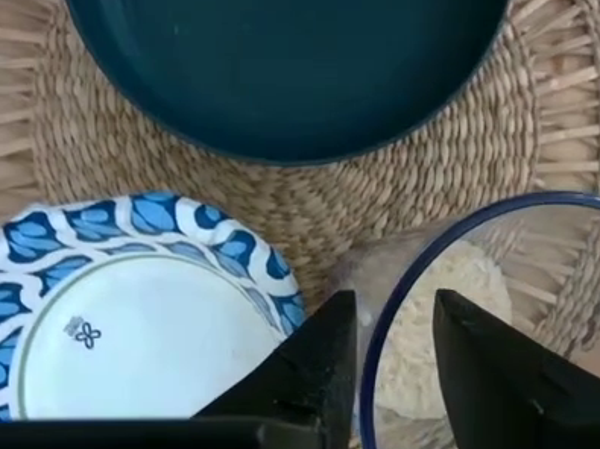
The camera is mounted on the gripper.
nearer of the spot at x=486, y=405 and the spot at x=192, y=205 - the spot at x=486, y=405
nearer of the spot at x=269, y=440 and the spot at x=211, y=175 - the spot at x=269, y=440
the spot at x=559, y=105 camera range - 24 cm
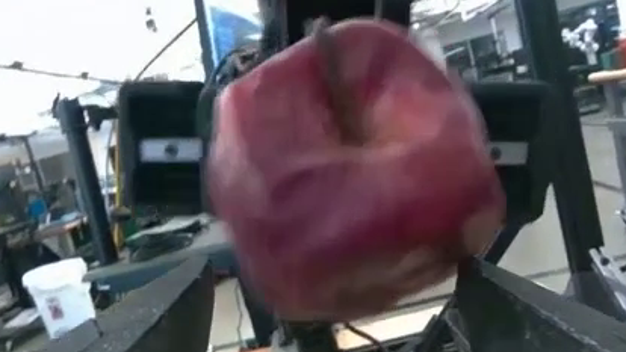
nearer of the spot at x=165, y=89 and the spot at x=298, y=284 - the spot at x=298, y=284
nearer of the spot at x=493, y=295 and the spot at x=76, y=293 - the spot at x=493, y=295
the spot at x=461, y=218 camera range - 9 cm
